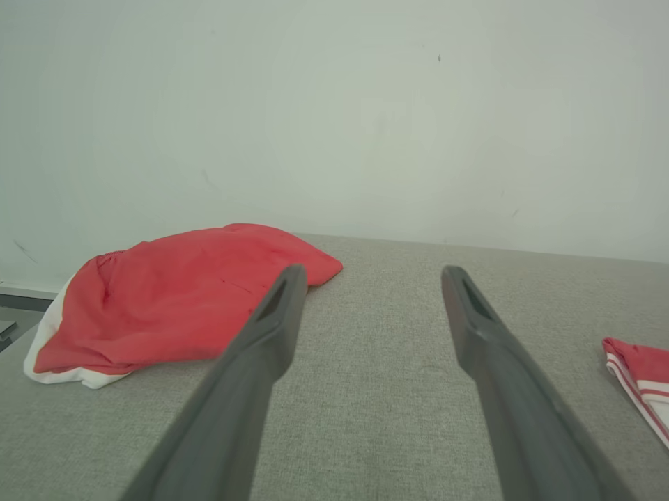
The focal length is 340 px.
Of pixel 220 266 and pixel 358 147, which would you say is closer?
pixel 220 266

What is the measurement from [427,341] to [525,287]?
0.153 m

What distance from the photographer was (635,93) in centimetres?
50.1

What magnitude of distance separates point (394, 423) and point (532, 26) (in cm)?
59.1

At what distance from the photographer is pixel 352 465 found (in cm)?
20.2

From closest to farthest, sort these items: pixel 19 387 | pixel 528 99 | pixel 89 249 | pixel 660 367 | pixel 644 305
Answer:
pixel 660 367 < pixel 19 387 < pixel 644 305 < pixel 528 99 < pixel 89 249

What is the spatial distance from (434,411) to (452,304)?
0.166 metres

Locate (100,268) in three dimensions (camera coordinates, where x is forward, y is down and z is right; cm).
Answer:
(37.2, 1.8, -24.5)

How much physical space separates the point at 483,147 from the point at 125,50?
63.3 cm

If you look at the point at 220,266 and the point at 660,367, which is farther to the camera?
the point at 220,266

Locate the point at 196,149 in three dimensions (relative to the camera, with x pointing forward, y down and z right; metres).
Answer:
(0.640, -0.186, -0.251)

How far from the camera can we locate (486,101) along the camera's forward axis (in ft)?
1.765

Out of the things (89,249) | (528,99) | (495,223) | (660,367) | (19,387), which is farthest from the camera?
(89,249)

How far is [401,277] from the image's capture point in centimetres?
36.8

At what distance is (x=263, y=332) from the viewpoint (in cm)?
8.2

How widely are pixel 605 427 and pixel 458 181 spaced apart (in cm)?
46.3

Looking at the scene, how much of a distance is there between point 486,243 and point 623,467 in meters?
0.495

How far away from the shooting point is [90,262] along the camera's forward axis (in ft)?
1.216

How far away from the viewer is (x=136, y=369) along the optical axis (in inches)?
10.61

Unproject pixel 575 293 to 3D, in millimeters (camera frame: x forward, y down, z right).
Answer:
(346, 46, 258)

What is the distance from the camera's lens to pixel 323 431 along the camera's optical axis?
0.220 meters

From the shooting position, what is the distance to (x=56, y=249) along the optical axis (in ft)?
2.607

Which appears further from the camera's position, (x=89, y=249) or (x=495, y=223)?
(x=89, y=249)
